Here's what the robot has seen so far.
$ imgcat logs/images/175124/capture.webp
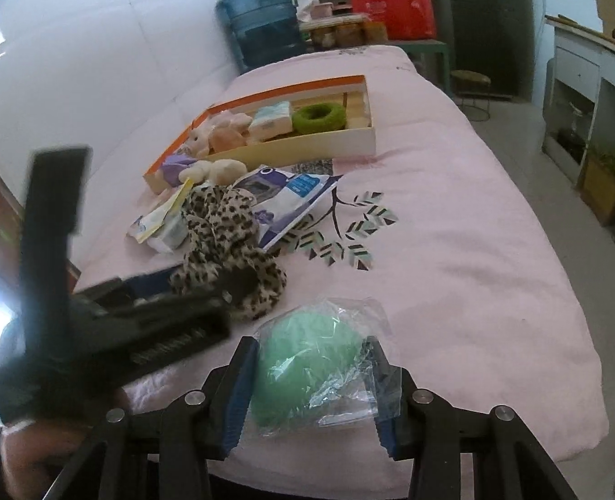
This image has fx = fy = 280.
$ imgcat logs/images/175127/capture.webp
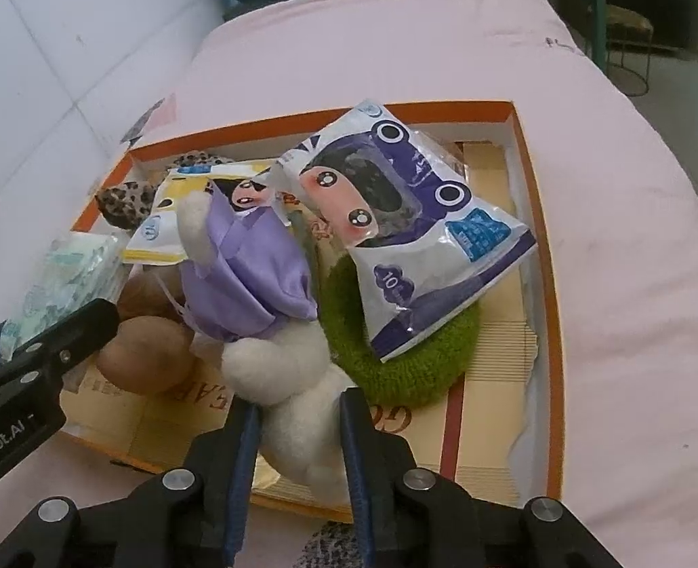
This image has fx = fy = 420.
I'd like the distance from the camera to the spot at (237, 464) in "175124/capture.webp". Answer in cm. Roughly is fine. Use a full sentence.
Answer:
The range from the camera to the spot at (237, 464) in "175124/capture.webp" is 11 centimeters.
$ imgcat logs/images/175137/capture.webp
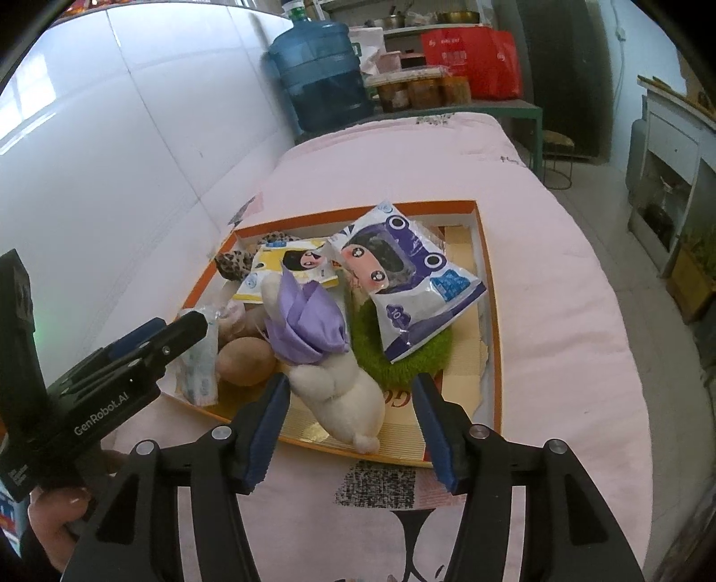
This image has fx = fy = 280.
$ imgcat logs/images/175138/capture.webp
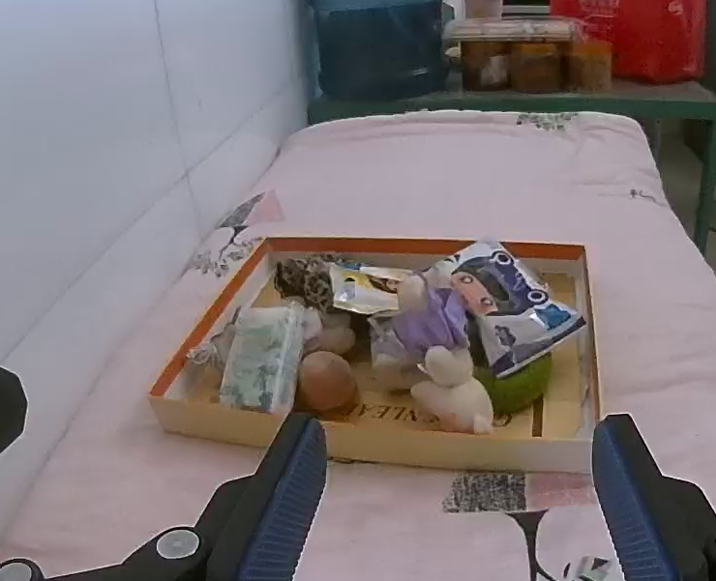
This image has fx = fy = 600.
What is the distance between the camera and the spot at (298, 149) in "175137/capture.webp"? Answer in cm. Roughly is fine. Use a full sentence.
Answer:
The spot at (298, 149) in "175137/capture.webp" is at a depth of 62 centimeters.
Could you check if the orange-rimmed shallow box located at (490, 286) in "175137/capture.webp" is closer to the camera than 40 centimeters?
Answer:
yep
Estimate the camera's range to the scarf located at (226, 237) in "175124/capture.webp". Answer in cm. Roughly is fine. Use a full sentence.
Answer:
The distance from the camera to the scarf located at (226, 237) in "175124/capture.webp" is 19 centimeters.
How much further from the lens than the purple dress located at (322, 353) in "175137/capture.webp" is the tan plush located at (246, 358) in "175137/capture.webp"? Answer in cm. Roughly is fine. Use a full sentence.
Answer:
Taking the purple dress located at (322, 353) in "175137/capture.webp" as the reference, the tan plush located at (246, 358) in "175137/capture.webp" is farther away by 6 centimeters.
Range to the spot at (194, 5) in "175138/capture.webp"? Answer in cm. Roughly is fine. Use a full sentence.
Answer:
The distance from the camera to the spot at (194, 5) in "175138/capture.webp" is 66 centimeters.
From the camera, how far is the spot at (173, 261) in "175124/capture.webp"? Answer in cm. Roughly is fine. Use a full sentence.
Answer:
Along the camera's viewing axis, the spot at (173, 261) in "175124/capture.webp" is 24 centimeters out.
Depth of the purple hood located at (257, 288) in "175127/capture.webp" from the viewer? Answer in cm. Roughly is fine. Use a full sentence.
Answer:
The range from the camera to the purple hood located at (257, 288) in "175127/capture.webp" is 10 centimeters.
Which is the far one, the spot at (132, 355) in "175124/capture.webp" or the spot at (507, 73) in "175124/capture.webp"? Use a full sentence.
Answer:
Of the spot at (132, 355) in "175124/capture.webp" and the spot at (507, 73) in "175124/capture.webp", the more remote from the camera is the spot at (507, 73) in "175124/capture.webp".
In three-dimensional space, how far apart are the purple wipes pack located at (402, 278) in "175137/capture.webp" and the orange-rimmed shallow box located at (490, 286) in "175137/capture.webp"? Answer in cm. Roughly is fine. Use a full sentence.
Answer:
The 3D distance between the purple wipes pack located at (402, 278) in "175137/capture.webp" and the orange-rimmed shallow box located at (490, 286) in "175137/capture.webp" comes to 6 centimeters.
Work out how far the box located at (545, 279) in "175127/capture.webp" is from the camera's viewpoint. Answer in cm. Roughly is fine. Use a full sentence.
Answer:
The z-distance from the camera to the box located at (545, 279) in "175127/capture.webp" is 16 centimeters.
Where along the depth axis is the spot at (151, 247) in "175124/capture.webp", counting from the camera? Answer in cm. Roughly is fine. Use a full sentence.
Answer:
The spot at (151, 247) in "175124/capture.webp" is at a depth of 26 centimeters.
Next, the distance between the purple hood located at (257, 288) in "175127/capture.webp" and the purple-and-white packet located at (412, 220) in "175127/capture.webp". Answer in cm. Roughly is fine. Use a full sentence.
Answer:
The purple-and-white packet located at (412, 220) in "175127/capture.webp" lies at a distance from the purple hood located at (257, 288) in "175127/capture.webp" of about 8 centimeters.
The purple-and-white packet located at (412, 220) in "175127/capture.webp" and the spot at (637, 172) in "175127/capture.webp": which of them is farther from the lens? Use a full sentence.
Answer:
Comparing the spot at (637, 172) in "175127/capture.webp" and the purple-and-white packet located at (412, 220) in "175127/capture.webp", the more distant object is the spot at (637, 172) in "175127/capture.webp".
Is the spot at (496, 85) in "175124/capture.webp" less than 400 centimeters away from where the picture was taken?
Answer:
yep
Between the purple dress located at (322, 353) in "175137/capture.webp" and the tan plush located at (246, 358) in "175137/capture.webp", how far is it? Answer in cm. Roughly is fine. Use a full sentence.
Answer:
Measured in 3D, the distance from the tan plush located at (246, 358) in "175137/capture.webp" to the purple dress located at (322, 353) in "175137/capture.webp" is 9 centimeters.
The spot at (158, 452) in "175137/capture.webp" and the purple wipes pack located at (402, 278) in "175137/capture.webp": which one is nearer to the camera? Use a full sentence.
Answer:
The spot at (158, 452) in "175137/capture.webp" and the purple wipes pack located at (402, 278) in "175137/capture.webp" differ in depth, and the closer of them is the spot at (158, 452) in "175137/capture.webp".
